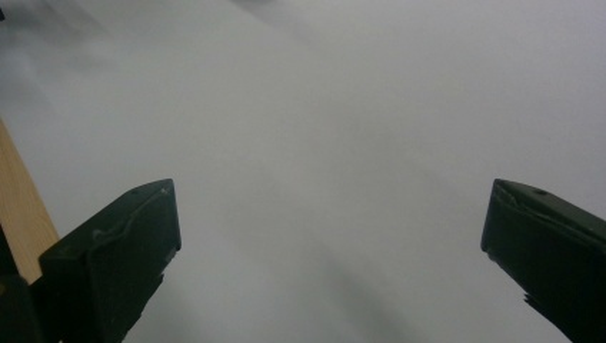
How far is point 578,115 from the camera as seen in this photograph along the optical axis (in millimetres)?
211

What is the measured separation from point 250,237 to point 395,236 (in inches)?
3.19

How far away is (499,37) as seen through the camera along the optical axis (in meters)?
0.261

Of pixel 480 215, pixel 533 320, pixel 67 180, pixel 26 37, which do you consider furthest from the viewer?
pixel 26 37

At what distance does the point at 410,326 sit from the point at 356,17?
255mm

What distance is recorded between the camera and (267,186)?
0.193 m

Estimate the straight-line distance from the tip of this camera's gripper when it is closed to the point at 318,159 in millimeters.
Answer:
92

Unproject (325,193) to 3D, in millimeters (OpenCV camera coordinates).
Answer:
(14, 14, 190)

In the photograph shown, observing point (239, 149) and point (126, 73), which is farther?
point (126, 73)

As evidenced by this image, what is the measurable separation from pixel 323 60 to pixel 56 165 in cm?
20.9

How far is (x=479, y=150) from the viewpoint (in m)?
0.200

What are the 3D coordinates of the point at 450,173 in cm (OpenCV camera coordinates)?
(9.2, 0.2, 19.2)

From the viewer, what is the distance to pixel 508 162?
0.194 metres

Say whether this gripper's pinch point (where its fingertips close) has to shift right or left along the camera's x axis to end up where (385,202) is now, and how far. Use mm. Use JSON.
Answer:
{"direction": "right", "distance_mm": 40}

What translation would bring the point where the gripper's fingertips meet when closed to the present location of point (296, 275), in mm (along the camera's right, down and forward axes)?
(-12, 49, 52)

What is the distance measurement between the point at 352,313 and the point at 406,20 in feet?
0.828

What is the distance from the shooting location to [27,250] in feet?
0.581

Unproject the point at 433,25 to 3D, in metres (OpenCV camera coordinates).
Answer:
(0.117, -0.130, 0.275)

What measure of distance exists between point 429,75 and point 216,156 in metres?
0.172

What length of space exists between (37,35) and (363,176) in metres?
0.326

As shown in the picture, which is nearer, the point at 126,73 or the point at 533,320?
the point at 533,320

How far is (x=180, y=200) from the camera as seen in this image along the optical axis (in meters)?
0.191

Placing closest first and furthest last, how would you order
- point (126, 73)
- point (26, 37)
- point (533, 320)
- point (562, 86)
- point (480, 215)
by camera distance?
1. point (533, 320)
2. point (480, 215)
3. point (562, 86)
4. point (126, 73)
5. point (26, 37)

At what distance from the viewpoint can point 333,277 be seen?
163 mm

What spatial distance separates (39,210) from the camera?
0.191 meters

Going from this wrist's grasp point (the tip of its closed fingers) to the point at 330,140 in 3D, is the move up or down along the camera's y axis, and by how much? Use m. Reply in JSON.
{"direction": "up", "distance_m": 0.027}

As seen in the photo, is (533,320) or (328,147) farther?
(328,147)
